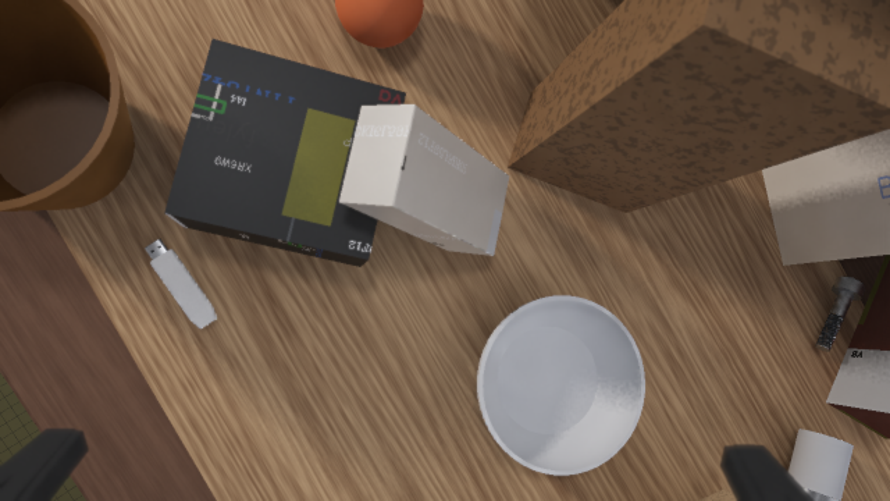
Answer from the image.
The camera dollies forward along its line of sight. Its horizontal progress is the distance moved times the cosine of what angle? 77°.
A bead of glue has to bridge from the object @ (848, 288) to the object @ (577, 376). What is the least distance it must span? 11.6 cm.
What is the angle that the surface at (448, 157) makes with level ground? 46°.
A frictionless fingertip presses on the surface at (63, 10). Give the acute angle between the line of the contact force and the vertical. 79°.
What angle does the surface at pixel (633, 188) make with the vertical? 0°.
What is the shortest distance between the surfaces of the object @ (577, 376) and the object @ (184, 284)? 12.3 cm.
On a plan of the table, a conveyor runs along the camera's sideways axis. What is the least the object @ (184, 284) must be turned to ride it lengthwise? 55°.
